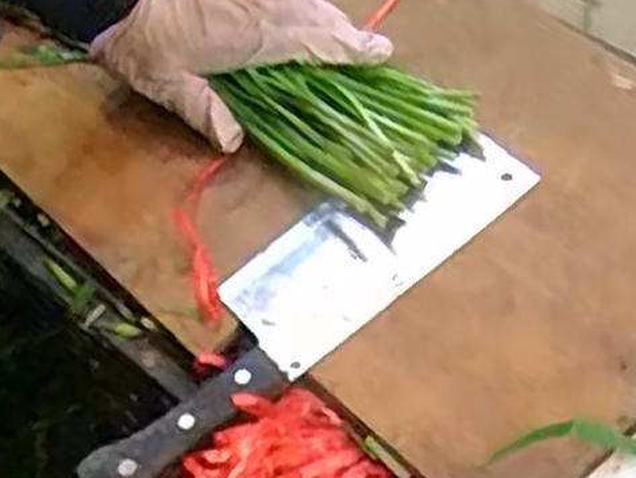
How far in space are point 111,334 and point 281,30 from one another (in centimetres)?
18.8

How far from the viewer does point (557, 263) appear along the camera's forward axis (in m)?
0.482

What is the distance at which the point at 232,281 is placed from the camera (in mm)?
493

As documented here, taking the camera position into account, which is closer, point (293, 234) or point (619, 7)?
point (293, 234)

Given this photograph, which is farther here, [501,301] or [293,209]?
[293,209]

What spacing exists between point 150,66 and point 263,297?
5.60 inches

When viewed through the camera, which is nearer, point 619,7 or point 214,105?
point 214,105

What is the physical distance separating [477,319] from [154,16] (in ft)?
0.776

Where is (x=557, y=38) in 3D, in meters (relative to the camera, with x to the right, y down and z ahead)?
(0.144, -0.121, 0.572)

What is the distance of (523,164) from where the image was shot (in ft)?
1.698

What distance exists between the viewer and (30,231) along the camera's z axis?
21.27 inches

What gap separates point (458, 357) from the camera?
461mm

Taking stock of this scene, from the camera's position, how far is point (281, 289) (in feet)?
1.607

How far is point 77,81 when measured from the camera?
591 mm

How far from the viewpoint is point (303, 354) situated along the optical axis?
46.8cm

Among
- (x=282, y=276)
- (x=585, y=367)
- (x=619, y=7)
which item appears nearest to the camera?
(x=585, y=367)

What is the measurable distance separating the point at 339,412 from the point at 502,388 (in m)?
0.077

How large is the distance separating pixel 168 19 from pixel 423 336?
0.721 ft

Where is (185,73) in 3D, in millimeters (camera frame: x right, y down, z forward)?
(-71, -89, 525)

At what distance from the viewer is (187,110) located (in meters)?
0.531

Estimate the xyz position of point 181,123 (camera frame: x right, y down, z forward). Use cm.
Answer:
(-7.7, -6.6, 55.3)

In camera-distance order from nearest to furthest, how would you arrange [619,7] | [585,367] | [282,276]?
[585,367]
[282,276]
[619,7]

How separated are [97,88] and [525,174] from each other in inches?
10.26
